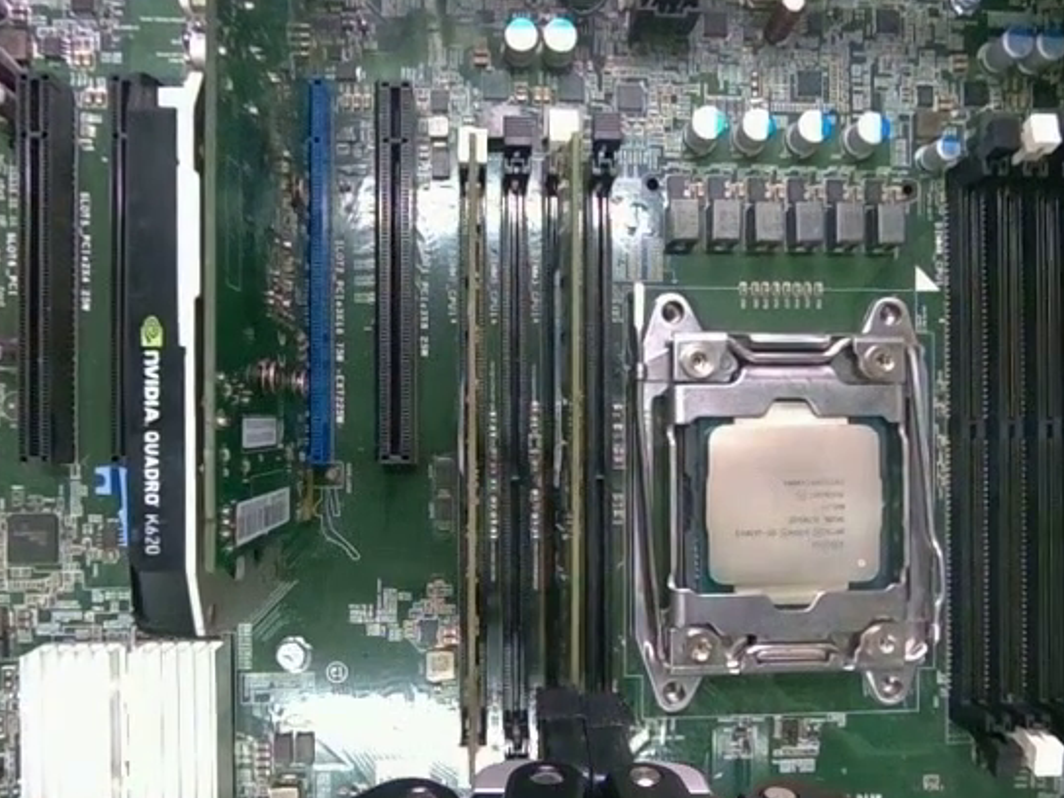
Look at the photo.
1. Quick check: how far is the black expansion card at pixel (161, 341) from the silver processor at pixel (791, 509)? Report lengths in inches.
Around 5.6 in
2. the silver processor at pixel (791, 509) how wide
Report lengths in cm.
Around 4.5 cm
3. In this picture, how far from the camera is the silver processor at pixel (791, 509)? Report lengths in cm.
Around 18.7 cm
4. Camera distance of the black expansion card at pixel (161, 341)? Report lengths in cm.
Around 11.8 cm
